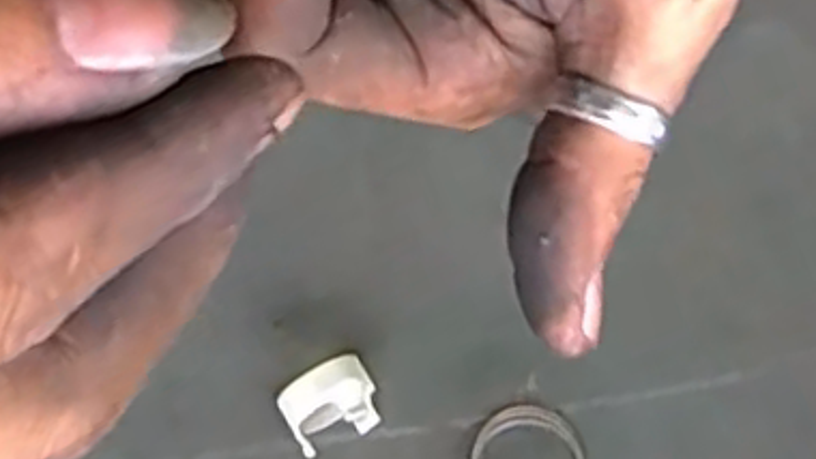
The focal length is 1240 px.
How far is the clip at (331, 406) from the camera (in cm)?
37.1
